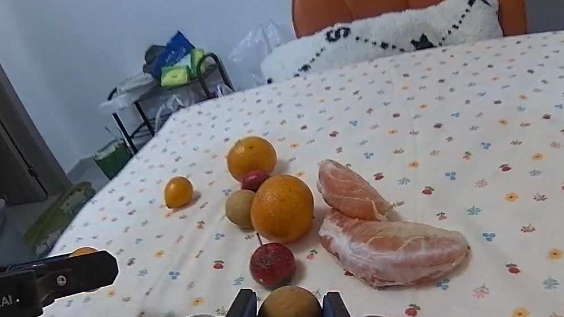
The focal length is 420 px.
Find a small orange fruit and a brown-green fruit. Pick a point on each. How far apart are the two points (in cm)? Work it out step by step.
Small orange fruit: at (250, 155), depth ≈ 31.8 cm
Brown-green fruit: at (238, 205), depth ≈ 28.5 cm
Offset in the image plane ≈ 3.8 cm
Depth offset = 31.8 - 28.5 = 3.3 cm
Total distance = √(offset in the image plane² + depth offset²) = √(3.8² + 3.3²) = 5.0 cm
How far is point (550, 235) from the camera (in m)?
0.193
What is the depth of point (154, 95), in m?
2.011
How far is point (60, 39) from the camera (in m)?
2.128
